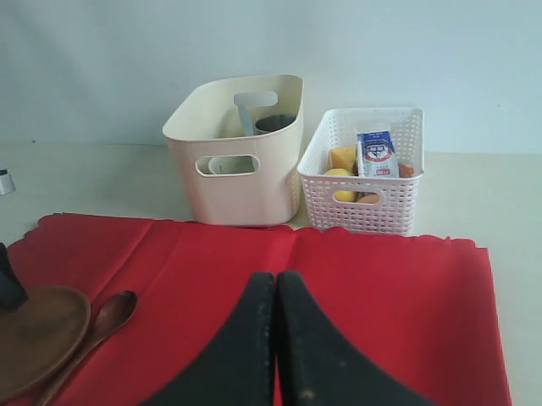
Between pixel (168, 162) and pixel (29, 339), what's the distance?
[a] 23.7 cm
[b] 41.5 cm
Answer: [b] 41.5 cm
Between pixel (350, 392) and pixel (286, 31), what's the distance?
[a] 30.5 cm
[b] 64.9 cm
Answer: [b] 64.9 cm
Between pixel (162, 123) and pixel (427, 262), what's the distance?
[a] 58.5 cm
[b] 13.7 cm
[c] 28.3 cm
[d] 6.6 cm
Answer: [a] 58.5 cm
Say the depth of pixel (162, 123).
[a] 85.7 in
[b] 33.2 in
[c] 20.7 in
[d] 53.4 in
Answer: [b] 33.2 in
